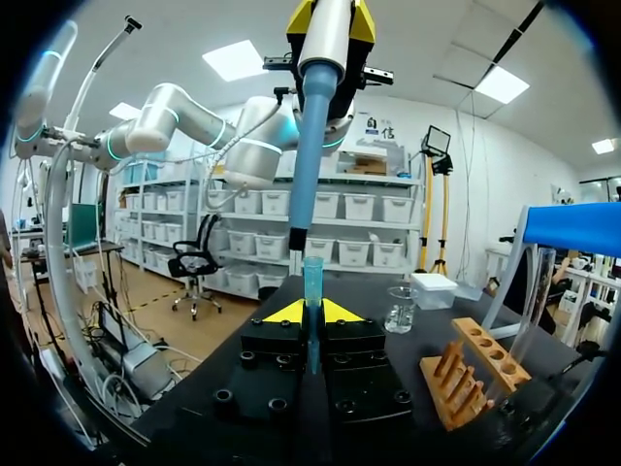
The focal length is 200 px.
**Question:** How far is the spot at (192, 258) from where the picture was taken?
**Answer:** 5.4 feet.

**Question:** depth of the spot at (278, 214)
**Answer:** 6.4 feet.

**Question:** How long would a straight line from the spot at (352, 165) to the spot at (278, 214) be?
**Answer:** 3.1 feet.

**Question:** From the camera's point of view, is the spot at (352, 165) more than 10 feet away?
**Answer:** No.

